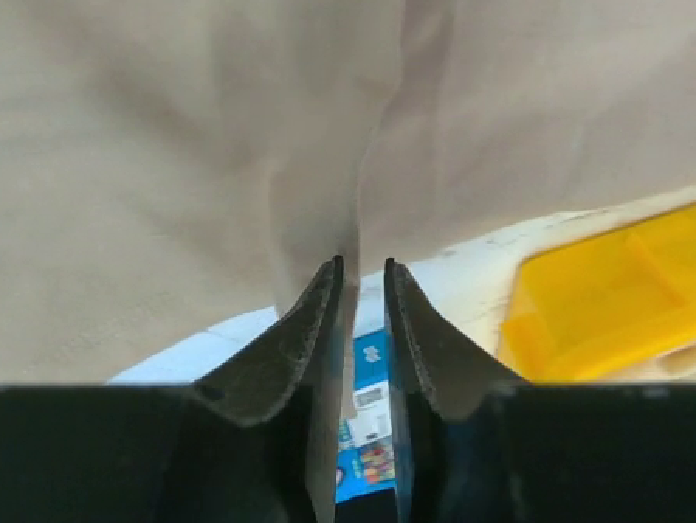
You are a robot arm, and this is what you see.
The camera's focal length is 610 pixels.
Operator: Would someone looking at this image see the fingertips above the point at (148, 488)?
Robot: yes
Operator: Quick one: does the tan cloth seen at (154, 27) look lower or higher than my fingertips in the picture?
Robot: higher
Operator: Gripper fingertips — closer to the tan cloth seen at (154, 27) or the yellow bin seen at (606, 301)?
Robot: the tan cloth
